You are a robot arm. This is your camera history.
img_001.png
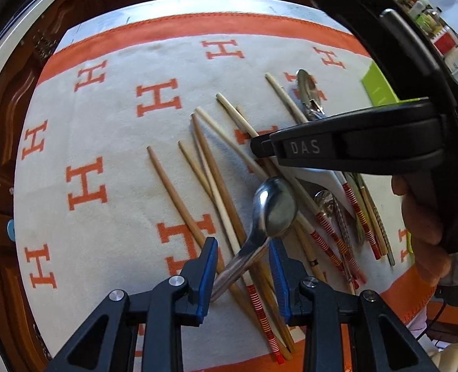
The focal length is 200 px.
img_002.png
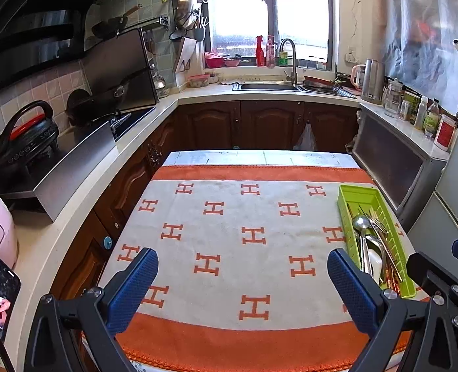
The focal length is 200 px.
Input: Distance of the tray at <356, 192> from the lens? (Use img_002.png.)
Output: 0.433 m
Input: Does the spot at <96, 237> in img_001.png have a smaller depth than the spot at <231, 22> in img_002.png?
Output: yep
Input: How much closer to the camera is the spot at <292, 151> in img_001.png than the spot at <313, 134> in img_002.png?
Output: 0.991 m
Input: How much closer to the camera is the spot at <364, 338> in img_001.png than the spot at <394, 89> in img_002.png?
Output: 0.709 m
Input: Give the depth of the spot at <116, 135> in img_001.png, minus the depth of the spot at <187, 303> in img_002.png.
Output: -0.118 m
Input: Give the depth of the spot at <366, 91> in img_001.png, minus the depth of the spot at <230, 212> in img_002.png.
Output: -0.216 m
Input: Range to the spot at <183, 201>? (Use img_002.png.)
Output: 0.494 m
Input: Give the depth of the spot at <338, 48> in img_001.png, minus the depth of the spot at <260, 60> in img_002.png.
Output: -1.095 m
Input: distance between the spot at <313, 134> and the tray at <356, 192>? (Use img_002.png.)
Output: 0.773 m
